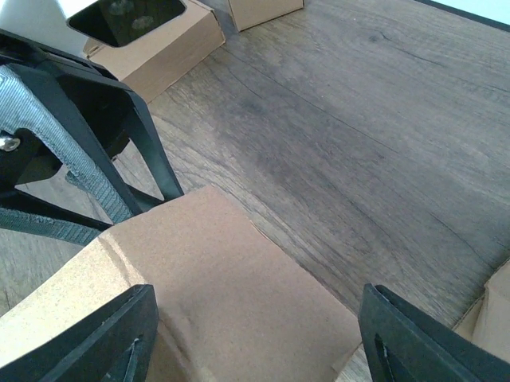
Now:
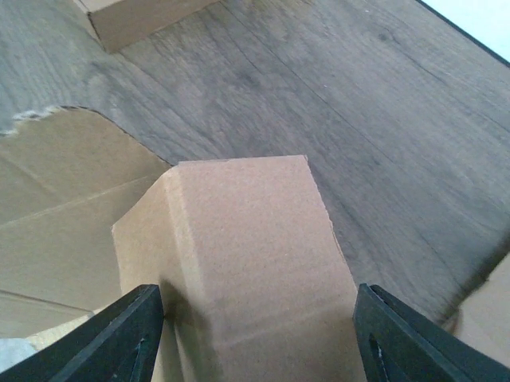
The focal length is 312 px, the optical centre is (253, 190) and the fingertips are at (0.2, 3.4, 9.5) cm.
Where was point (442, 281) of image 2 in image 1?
[466, 261]
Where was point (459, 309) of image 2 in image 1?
[485, 288]
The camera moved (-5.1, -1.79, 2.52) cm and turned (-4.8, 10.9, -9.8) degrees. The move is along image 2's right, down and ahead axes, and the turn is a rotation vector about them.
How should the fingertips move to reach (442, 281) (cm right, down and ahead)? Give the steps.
In image 1: (466, 261)
Lens distortion: small
Corrected for the turn = (466, 261) rotated by (4.8, -10.9, 9.8) degrees = (375, 255)
Disparity in x = 375 - 442 = -67 px
Pixels from centre = 375 - 253 = 122 px
Depth = (focal length * move right - pixels from centre * move ahead) / disparity = (312 * (-5.1) - 122 * 2.52) / (-67) = (-1591.2 - 307.44) / (-67) = -1898.64 / (-67) = 28.3 cm
Right of the camera ≈ 17.4 cm
Down from the camera ≈ 8.3 cm
Offset = (right, down, depth) - fingertips = (17.4, 8.3, 28.3) - (0.2, 3.4, 9.5) = (17.2, 4.9, 18.8) cm
If I closed now, would that point be between the fingertips? no
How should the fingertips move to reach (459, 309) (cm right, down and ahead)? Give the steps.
In image 1: (485, 288)
Lens distortion: small
Corrected for the turn = (485, 288) rotated by (4.8, -10.9, 9.8) degrees = (385, 280)
Disparity in x = 385 - 459 = -74 px
Pixels from centre = 385 - 253 = 132 px
Depth = (focal length * move right - pixels from centre * move ahead) / disparity = (312 * (-5.1) - 132 * 2.52) / (-74) = (-1591.2 - 332.64) / (-74) = -1923.84 / (-74) = 26.0 cm
Right of the camera ≈ 17.4 cm
Down from the camera ≈ 10.0 cm
Offset = (right, down, depth) - fingertips = (17.4, 10.0, 26.0) - (0.2, 3.4, 9.5) = (17.2, 6.6, 16.5) cm
If I closed now, would that point be between the fingertips? no
